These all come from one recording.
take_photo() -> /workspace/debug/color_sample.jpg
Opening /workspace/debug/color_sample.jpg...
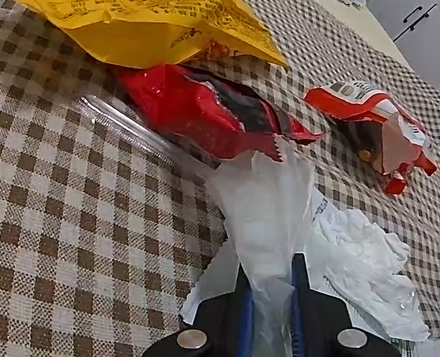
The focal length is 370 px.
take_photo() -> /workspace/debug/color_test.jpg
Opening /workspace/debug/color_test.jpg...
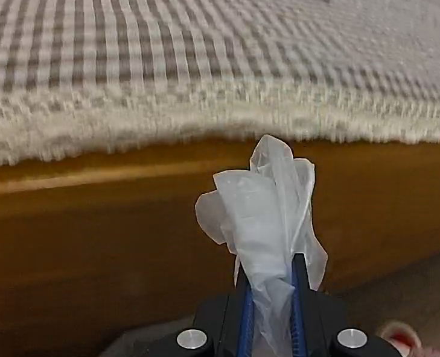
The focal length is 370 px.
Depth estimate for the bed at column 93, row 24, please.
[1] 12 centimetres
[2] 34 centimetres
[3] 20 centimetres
3
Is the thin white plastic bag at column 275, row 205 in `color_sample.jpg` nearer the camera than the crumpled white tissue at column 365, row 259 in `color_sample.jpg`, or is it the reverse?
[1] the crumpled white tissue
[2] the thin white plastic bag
2
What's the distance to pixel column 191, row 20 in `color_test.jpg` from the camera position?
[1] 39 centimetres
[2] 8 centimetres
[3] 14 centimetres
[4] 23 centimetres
4
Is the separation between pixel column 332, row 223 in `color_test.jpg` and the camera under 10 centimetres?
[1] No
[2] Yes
1
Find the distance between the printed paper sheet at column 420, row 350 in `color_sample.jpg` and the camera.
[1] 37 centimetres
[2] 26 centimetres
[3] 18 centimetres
3
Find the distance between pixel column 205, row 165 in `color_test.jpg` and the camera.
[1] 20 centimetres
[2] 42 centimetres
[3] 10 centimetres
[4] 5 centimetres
1
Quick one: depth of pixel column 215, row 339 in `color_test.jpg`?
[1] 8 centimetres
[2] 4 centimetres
1
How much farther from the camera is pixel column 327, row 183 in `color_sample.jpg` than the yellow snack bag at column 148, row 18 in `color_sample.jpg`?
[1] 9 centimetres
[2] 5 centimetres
1
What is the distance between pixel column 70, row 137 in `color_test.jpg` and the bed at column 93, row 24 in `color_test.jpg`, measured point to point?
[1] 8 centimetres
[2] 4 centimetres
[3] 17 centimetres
1
